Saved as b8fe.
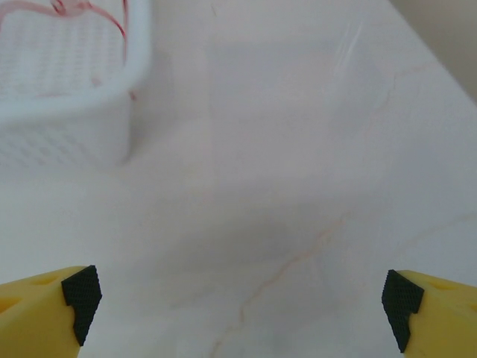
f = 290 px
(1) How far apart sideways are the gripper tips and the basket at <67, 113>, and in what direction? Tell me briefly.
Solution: Something like 7.8 cm left.
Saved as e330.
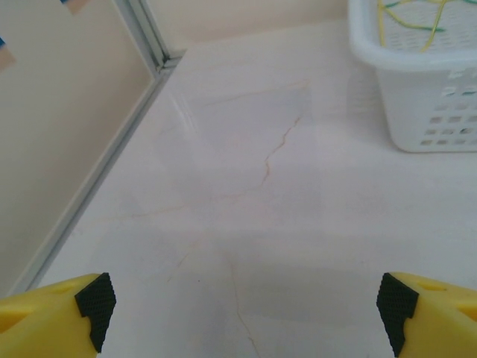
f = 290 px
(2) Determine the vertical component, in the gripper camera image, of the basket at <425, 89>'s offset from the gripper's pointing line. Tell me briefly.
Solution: Estimate: 4.5 cm up.
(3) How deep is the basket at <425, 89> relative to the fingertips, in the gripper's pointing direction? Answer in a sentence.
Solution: It's 10.9 cm.
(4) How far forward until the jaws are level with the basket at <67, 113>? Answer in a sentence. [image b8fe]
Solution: The basket at <67, 113> is 6.0 cm ahead.
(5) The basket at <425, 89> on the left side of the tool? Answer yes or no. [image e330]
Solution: No
